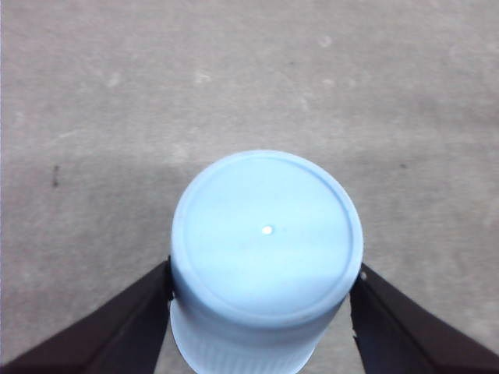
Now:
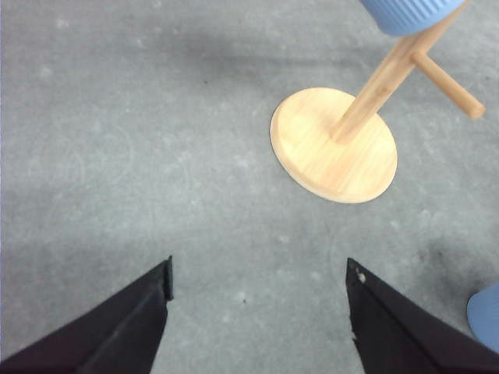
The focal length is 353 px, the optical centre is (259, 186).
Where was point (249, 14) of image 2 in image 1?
[454, 48]
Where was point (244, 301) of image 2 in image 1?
out of view
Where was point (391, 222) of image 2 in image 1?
out of view
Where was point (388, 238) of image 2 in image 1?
out of view
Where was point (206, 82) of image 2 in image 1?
[404, 166]
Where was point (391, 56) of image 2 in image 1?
out of view
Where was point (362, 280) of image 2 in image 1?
on the gripper
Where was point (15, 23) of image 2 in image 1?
[140, 77]
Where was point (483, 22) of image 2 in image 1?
out of view
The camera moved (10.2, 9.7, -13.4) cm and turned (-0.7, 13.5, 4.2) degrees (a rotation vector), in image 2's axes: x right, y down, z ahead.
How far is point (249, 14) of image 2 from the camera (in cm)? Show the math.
In image 1: (454, 48)
Lens distortion: small
With the camera's turn undone = (454, 48) rotated by (0.7, -13.5, -4.2) degrees = (348, 46)
Disparity in x = 348 − 249 = 99 px
Pixels from centre = 348 − 259 = 89 px
Depth = (focal length × move right − pixels from centre × move ahead) / disparity = (353 × 10.2 − 89 × (-13.4)) / 99 = (3600.6 − (-1192.6)) / 99 = 4793.2 / 99 = 48.4 cm
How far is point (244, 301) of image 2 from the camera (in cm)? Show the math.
In image 1: out of view, so can't triangulate
Estimated depth ≈ 30.2 cm
